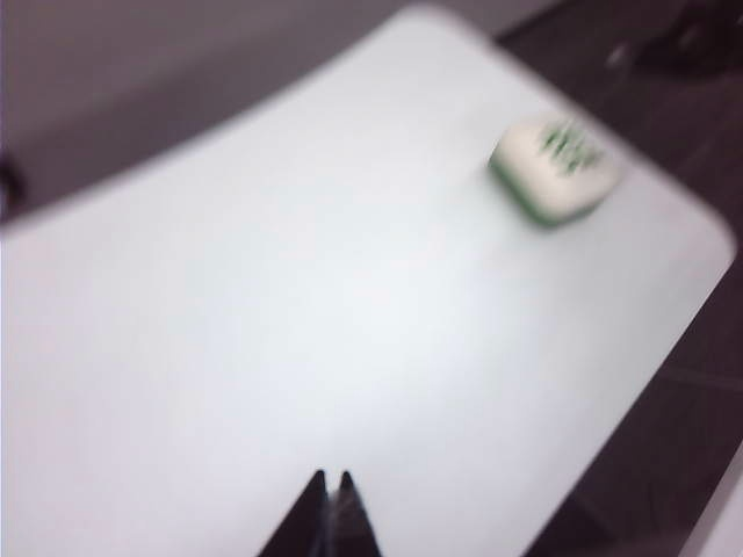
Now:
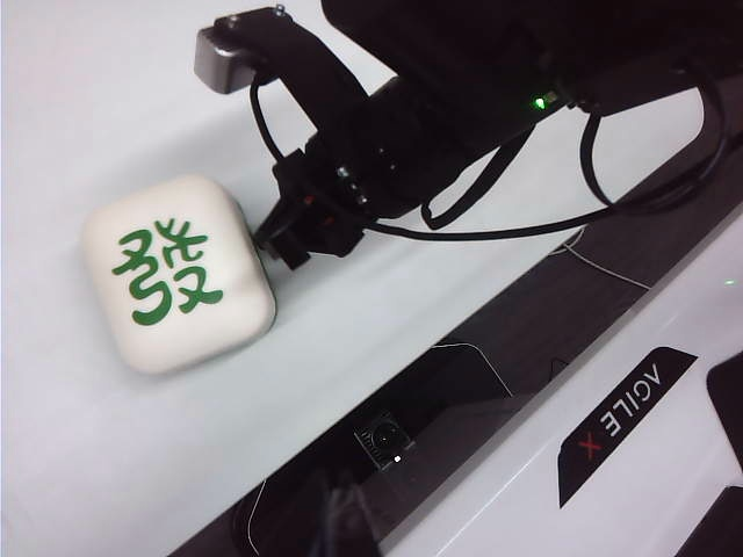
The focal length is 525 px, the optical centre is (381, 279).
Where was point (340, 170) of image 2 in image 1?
moved
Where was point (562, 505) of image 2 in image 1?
out of view
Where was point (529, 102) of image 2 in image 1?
moved
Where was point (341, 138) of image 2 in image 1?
moved
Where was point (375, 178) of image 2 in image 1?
moved
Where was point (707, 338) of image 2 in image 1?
out of view
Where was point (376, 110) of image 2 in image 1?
moved
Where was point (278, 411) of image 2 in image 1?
out of view
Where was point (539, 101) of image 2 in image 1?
moved
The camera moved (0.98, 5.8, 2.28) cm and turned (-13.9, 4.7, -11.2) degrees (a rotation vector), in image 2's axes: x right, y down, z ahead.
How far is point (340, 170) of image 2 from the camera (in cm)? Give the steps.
In image 1: it moved, so can't triangulate
Estimated depth: about 25.0 cm
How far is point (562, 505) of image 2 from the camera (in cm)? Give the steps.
In image 1: out of view, so can't triangulate
Estimated depth: about 31.4 cm
